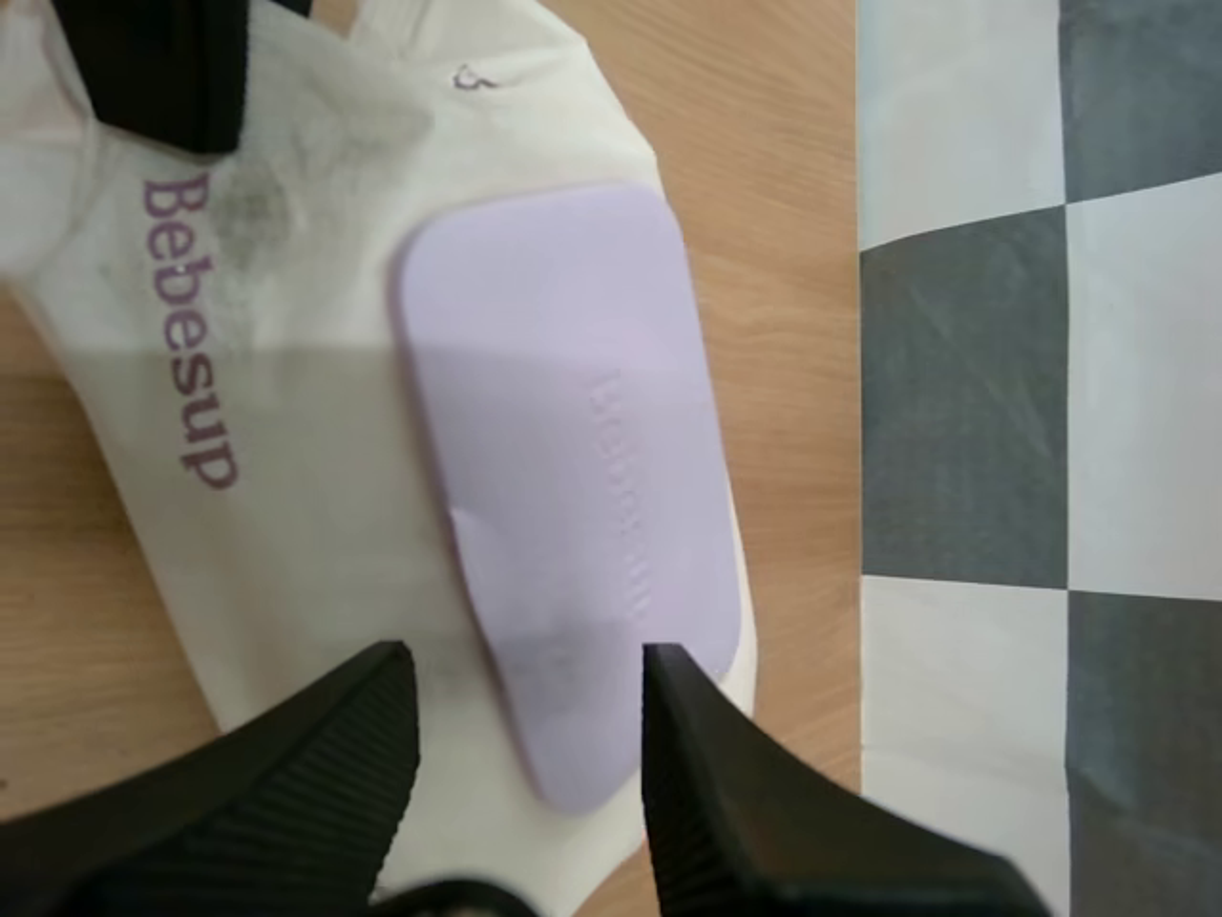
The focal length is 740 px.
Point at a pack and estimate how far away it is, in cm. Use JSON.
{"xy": [289, 383], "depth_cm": 11.9}
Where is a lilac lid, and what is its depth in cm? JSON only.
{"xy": [575, 480], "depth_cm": 14.3}
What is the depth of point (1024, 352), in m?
0.306
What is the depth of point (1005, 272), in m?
0.313
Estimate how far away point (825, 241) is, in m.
0.342
